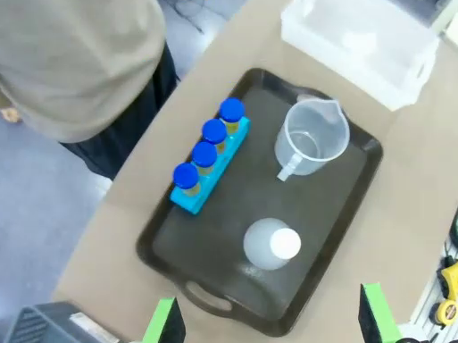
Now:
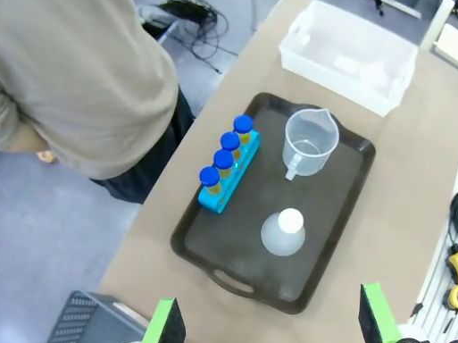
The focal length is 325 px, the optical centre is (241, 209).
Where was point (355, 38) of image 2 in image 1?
[369, 16]
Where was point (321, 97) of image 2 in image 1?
[325, 80]
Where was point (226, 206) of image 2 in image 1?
[204, 205]
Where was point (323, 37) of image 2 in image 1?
[332, 10]
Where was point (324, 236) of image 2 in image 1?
[316, 248]
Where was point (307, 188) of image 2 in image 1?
[301, 190]
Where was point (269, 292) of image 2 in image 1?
[250, 309]
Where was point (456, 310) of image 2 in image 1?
[442, 325]
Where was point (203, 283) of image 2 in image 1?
[173, 295]
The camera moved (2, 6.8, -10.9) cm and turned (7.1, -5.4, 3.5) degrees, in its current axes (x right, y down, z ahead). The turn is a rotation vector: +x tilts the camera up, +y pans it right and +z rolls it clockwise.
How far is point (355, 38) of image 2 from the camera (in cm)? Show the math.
Same point in image 1: (369, 16)
Lens distortion: too large to triangulate
Depth ~ 71.0 cm
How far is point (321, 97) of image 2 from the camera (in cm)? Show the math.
Same point in image 1: (325, 80)
Lens distortion: too large to triangulate
Depth ~ 69.7 cm
